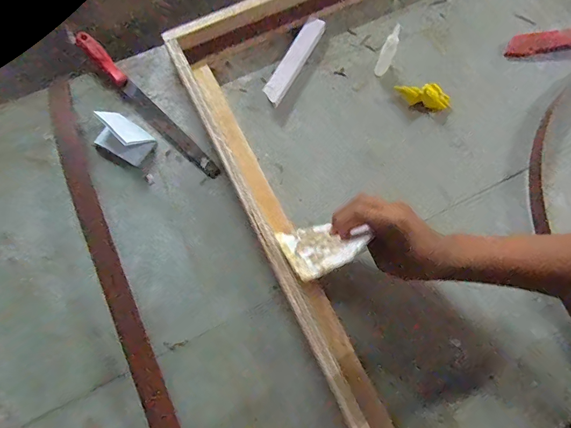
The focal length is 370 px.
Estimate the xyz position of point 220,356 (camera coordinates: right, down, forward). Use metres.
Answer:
(-0.078, 0.172, 0.445)

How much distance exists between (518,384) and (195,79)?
0.575 m

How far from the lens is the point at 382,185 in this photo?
52.6 centimetres

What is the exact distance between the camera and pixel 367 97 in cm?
56.6

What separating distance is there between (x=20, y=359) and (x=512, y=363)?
0.600 m

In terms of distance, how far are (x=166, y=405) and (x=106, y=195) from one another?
0.928 feet

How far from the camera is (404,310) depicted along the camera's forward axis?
1.511 ft

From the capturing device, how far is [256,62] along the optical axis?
58.1 centimetres

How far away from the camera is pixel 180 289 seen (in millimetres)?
468

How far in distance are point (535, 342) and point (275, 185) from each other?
38.1 cm

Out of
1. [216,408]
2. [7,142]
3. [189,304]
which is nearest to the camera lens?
[216,408]

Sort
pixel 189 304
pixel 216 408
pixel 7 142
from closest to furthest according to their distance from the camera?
pixel 216 408 → pixel 189 304 → pixel 7 142

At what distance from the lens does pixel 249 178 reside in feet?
1.662

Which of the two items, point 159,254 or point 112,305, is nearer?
point 112,305

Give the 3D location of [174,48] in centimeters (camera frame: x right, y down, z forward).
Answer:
(-16.0, -23.9, 53.3)

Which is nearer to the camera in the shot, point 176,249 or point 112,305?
point 112,305

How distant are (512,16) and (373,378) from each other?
62.9 centimetres

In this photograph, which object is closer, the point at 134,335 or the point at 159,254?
the point at 134,335

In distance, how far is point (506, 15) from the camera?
62.5 cm

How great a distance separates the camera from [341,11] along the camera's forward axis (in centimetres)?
60.3

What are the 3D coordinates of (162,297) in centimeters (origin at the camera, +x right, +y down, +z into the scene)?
(-15.3, 10.4, 45.9)

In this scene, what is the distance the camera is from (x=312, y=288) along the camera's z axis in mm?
438

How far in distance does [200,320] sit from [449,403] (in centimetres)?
31.3
